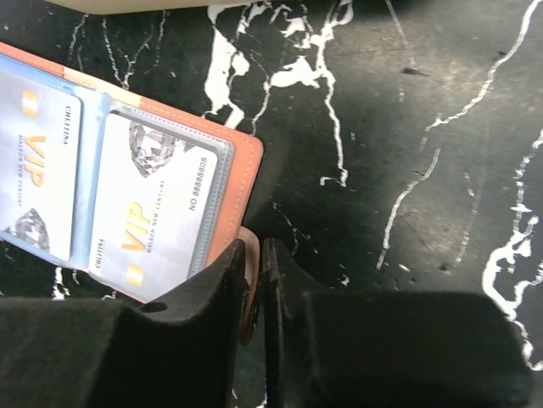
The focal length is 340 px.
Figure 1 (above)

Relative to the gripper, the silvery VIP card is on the left.
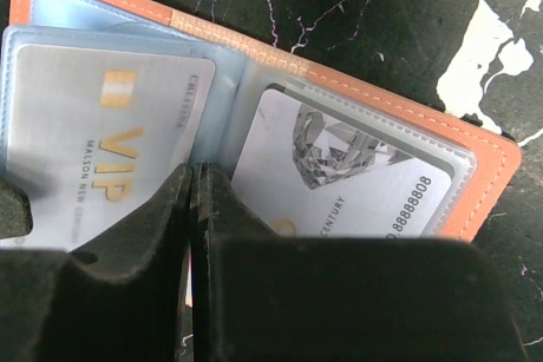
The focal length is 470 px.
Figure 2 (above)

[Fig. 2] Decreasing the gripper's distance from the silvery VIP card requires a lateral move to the left.
